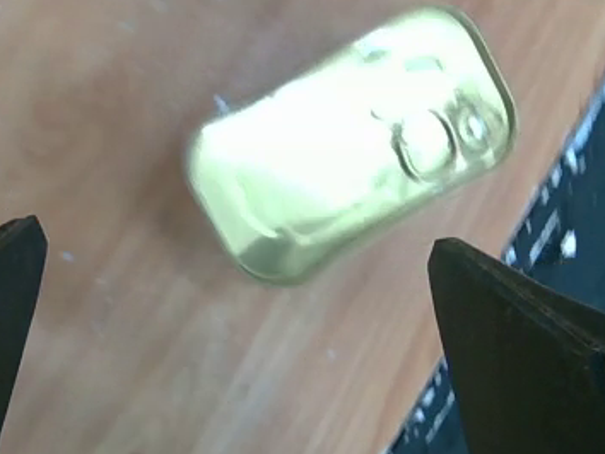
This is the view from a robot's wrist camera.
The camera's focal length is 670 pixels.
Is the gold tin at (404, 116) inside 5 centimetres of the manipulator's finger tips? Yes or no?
No
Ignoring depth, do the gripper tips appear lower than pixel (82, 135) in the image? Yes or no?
Yes
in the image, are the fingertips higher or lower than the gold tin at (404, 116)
Lower
